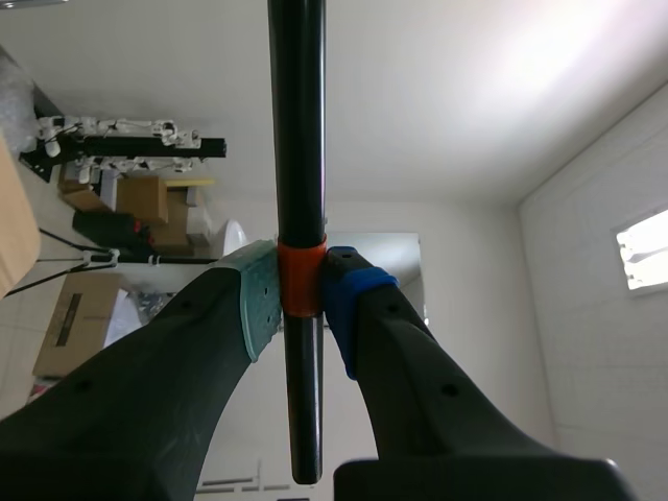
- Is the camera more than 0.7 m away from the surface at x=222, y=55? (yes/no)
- Yes.
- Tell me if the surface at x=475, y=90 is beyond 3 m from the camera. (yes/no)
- No.
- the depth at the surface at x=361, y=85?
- Roughly 1.58 m from the viewpoint.
